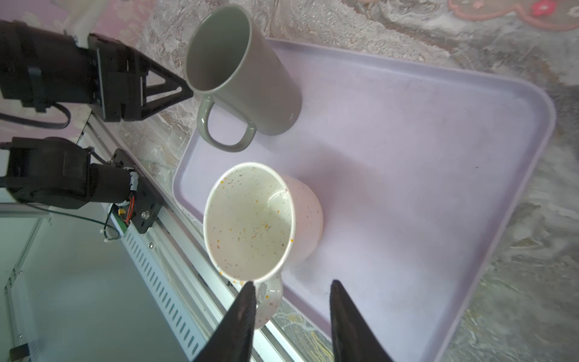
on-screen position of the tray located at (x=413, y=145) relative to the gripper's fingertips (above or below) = above
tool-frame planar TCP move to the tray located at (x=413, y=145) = right by 12.5 centimetres, then up by 2.1 centimetres
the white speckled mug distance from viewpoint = 24.8 centimetres
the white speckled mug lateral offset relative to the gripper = left by 3.2 centimetres
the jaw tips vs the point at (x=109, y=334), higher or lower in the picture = higher
